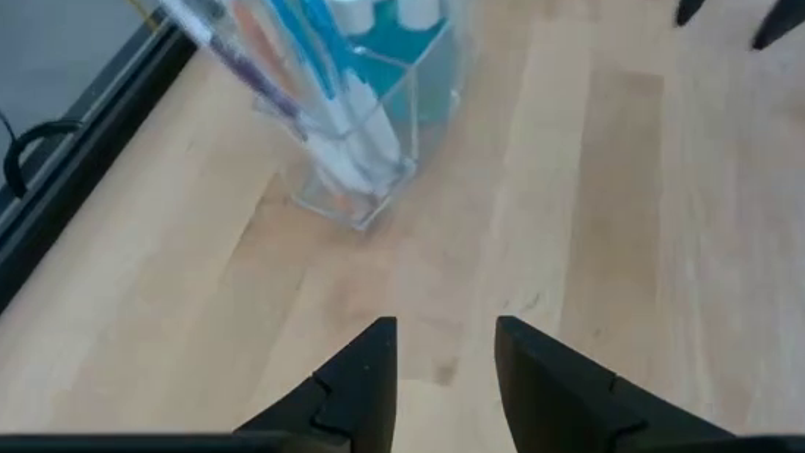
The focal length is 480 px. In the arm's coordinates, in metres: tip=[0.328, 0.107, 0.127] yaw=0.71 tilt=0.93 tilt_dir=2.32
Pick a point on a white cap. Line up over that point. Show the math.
White cap: at (420, 12)
Spot straight below the gripper: (435, 446)
Offset right in the picture ~ -0.001 m
Offset up in the picture ~ 0.194 m
Picture right, in the arm's axes = (cos(yaw), sin(yaw)) = (cos(0.71), sin(0.71)) = (0.758, 0.652)
Picture up, in the arm's axes = (-sin(yaw), cos(yaw)) = (-0.652, 0.758)
Move = offset right * picture right + offset up * picture up = -0.001 * (0.758, 0.652) + 0.194 * (-0.652, 0.758) = (-0.127, 0.146) m
New position = tip + move = (0.328, 0.107) + (-0.127, 0.146) = (0.201, 0.253) m
Distance to move = sqrt((-0.127)**2 + 0.146**2) = 0.194 m
Lined up already (within 0.02 m)? 0.194 >= 0.02, so no
